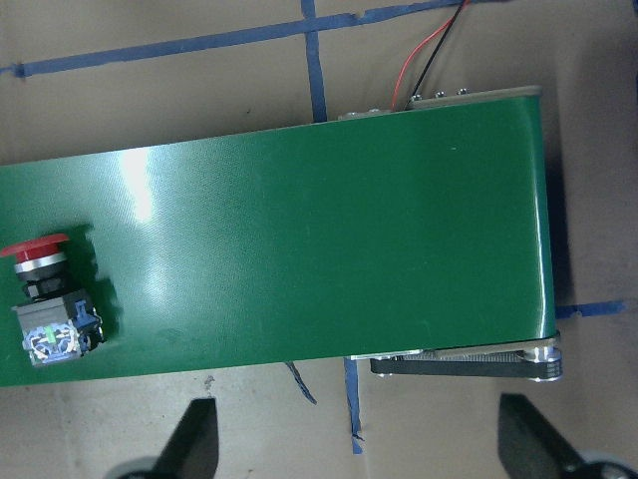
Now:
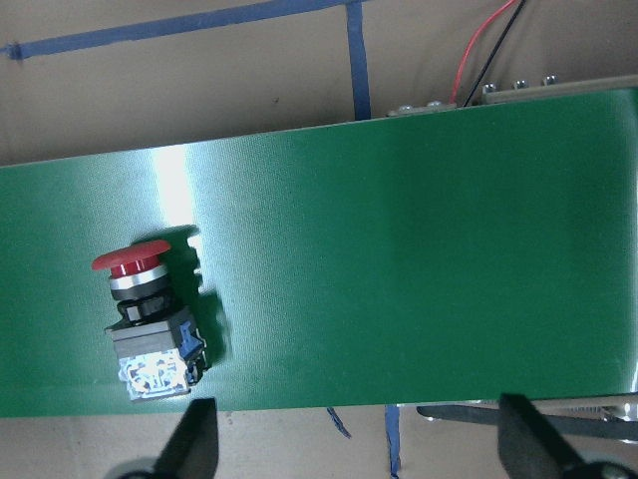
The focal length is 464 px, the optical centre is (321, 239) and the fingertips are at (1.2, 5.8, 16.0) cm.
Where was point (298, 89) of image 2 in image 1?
[266, 102]
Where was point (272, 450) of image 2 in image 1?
[247, 419]
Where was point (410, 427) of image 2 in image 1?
[367, 391]
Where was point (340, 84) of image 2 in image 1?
[301, 97]
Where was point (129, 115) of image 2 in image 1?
[118, 124]
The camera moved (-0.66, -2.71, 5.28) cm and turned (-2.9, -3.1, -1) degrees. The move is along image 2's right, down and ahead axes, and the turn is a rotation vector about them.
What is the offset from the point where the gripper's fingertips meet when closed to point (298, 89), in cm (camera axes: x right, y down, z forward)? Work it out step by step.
Match in image 1: (266, 102)
Lens distortion: small
With the camera's turn undone = (266, 102) rotated by (2.9, 3.1, 1) degrees = (293, 76)
Disparity in y = 76 - 89 = -13 px
Pixels from centre = 76 - 239 = -163 px
Depth = (focal length * move down - pixels from centre * move ahead) / disparity = (464 * (-2.71) - (-163) * 5.28) / (-13) = (-1257.44 - (-860.64)) / (-13) = -396.8 / (-13) = 30.5 cm
Right of the camera = (x - centre x) * depth / focal length = (298 - 321) * 30.5 / 464 = -1.5 cm
Down from the camera = (y - centre y) * depth / focal length = (89 - 239) * 30.5 / 464 = -9.9 cm
Offset = (right, down, depth) - fingertips = (-1.5, -9.9, 30.5) - (1.2, 5.8, 16.0) = (-2.7, -15.7, 14.5) cm
Between the fingers? no
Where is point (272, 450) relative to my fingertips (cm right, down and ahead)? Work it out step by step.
Match in image 1: (247, 419)
Lens distortion: small
With the camera's turn undone = (247, 419) rotated by (2.9, 3.1, 1) degrees = (271, 390)
Disparity in y = 390 - 450 = -60 px
Pixels from centre = 390 - 239 = 151 px
Depth = (focal length * move down - pixels from centre * move ahead) / disparity = (464 * (-2.71) - 151 * 5.28) / (-60) = (-1257.44 - 797.28) / (-60) = -2054.72 / (-60) = 34.2 cm
Right of the camera = (x - centre x) * depth / focal length = (272 - 321) * 34.2 / 464 = -3.6 cm
Down from the camera = (y - centre y) * depth / focal length = (450 - 239) * 34.2 / 464 = 15.6 cm
Offset = (right, down, depth) - fingertips = (-3.6, 15.6, 34.2) - (1.2, 5.8, 16.0) = (-4.8, 9.8, 18.2) cm
Between the fingers? no
